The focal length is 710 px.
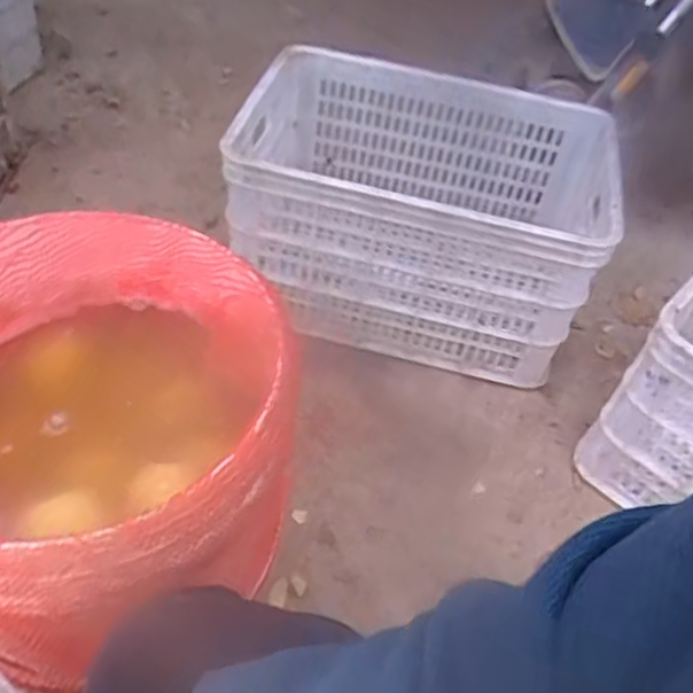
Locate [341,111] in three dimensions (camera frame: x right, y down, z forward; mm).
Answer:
(-9, -415, 1258)

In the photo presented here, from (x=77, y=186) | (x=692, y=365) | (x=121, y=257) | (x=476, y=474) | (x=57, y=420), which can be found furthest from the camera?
(x=77, y=186)

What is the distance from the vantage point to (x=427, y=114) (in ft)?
4.146

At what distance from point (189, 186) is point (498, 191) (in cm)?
59.3

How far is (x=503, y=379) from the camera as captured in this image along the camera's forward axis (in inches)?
42.85

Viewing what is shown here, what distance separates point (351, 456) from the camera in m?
0.950

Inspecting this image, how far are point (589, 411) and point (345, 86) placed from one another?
0.666 m

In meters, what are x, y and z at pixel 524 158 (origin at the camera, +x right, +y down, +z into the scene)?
(0.323, -0.340, 1.288)

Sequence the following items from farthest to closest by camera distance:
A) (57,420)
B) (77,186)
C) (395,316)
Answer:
(77,186), (395,316), (57,420)

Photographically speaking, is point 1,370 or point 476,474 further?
point 476,474

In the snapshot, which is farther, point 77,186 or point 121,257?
point 77,186

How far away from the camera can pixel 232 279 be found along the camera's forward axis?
0.608 meters

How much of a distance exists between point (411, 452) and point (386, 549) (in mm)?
153

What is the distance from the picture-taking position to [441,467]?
0.969m

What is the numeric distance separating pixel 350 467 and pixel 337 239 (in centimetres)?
31.2

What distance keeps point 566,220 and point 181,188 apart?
0.726 meters

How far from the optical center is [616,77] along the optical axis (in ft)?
4.460

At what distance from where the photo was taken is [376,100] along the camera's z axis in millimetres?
1241

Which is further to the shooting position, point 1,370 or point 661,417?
point 661,417

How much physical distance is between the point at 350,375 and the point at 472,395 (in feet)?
0.603

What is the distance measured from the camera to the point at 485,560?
88.5cm

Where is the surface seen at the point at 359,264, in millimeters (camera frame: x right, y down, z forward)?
(19, -116, 1007)

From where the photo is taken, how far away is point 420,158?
4.302 ft
